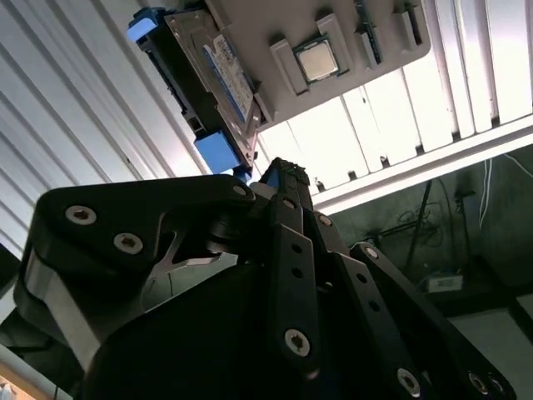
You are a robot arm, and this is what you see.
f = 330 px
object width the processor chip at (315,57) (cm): 3.1
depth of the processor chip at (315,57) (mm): 312
